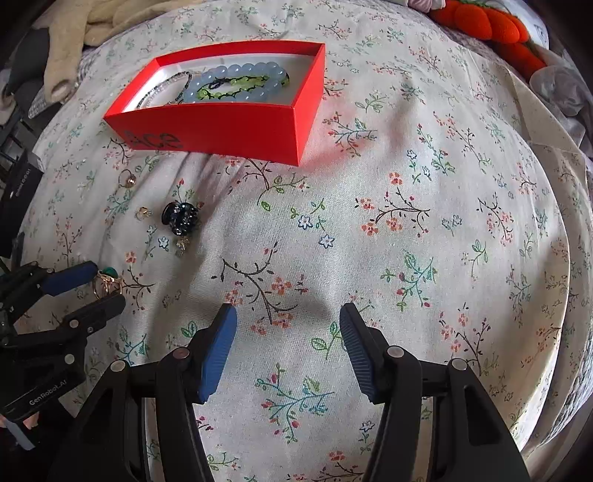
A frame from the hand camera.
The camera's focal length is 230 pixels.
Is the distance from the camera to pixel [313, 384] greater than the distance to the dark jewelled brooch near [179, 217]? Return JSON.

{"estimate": false}

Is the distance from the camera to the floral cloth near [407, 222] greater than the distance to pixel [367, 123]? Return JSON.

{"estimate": false}

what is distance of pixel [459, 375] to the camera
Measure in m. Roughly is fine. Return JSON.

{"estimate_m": 0.06}

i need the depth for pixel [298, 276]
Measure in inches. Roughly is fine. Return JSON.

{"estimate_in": 5}

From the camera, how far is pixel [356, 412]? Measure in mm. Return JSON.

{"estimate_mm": 111}

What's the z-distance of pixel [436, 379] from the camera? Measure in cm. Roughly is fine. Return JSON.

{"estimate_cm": 6}

